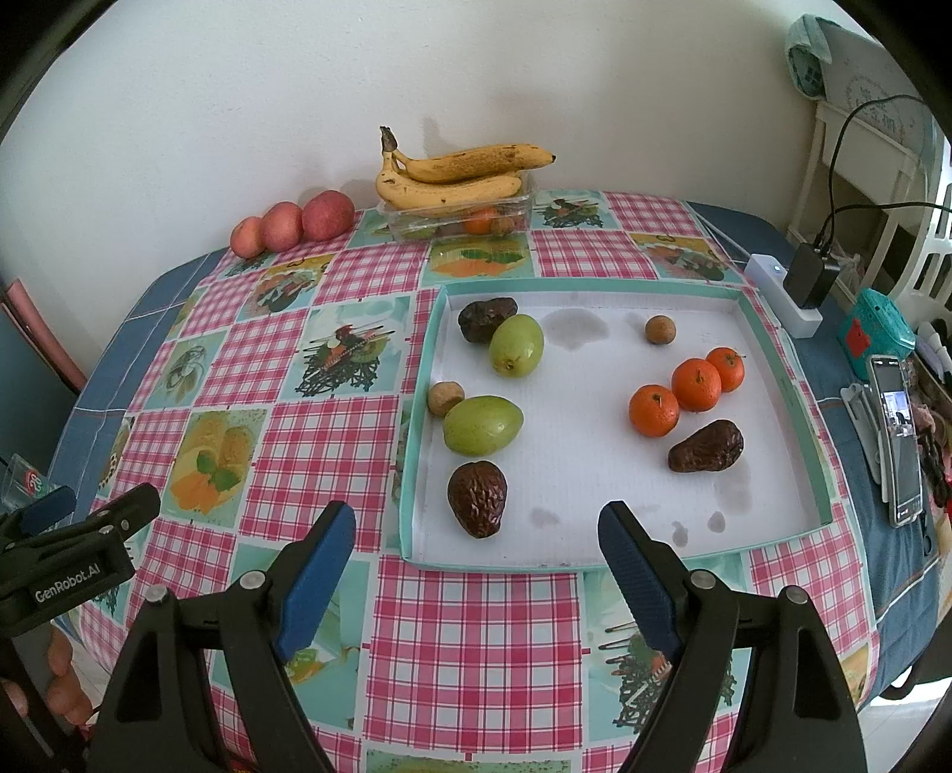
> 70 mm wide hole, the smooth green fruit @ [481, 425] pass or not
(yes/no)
yes
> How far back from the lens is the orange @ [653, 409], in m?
Close to 0.218 m.
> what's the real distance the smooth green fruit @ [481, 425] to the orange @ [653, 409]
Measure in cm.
Estimated: 11.3 cm.
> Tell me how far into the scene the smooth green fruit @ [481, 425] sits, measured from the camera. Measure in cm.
22.2 cm from the camera.
